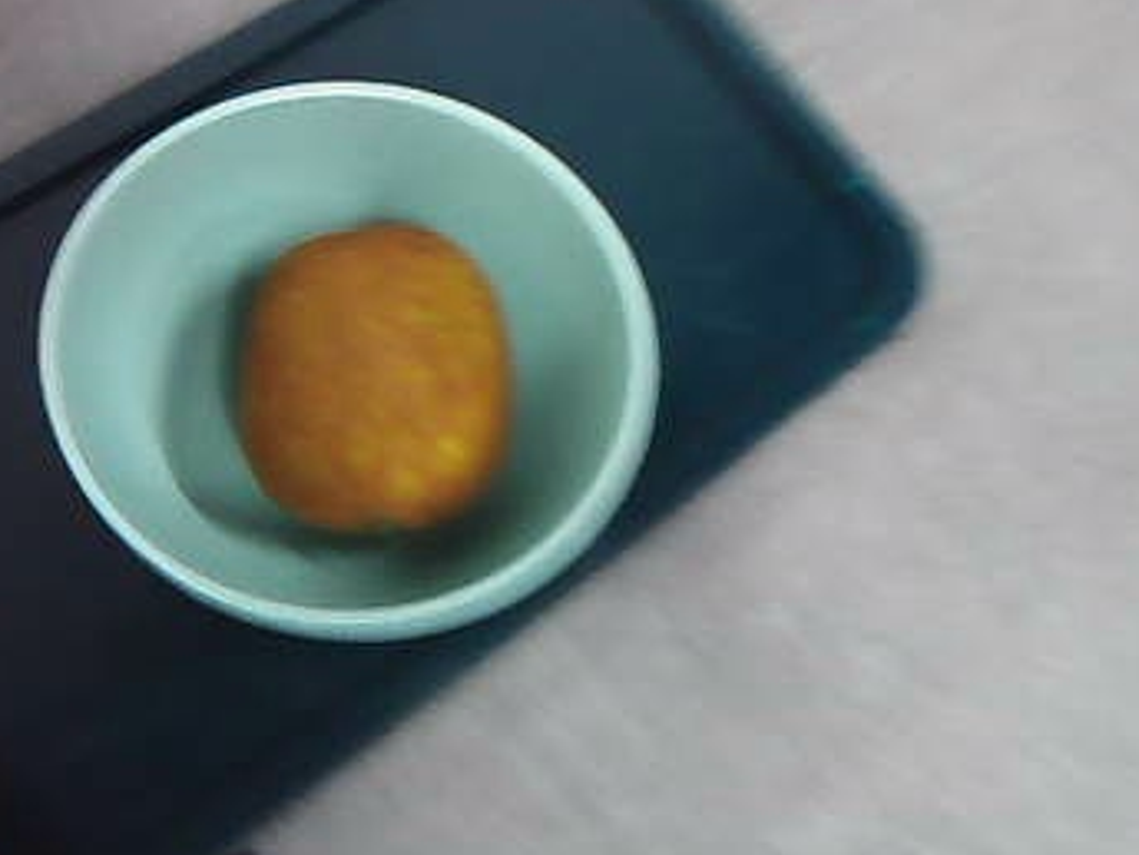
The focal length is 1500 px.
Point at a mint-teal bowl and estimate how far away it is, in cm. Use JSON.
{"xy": [574, 276], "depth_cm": 34.4}
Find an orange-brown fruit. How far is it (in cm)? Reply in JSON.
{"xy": [375, 376], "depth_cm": 32.5}
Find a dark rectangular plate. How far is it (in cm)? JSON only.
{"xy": [726, 193], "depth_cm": 40.7}
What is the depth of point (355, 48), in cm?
39.7
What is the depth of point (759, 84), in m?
0.414
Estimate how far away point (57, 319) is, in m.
0.304
